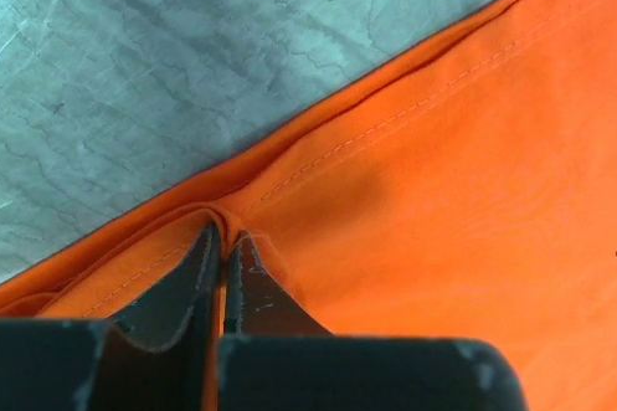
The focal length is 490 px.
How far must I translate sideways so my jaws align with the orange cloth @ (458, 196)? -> right 0.085 metres
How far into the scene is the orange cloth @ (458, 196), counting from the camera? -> around 0.184 metres
